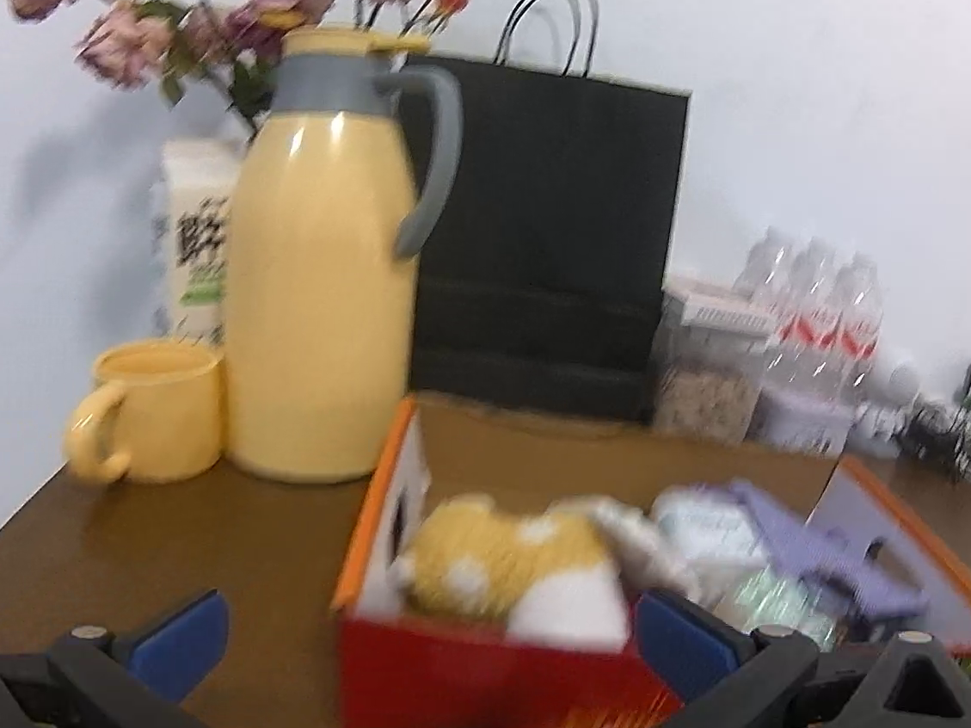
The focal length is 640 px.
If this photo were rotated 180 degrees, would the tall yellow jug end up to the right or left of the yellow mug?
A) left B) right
A)
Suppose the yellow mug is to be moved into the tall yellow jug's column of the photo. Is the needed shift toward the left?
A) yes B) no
B)
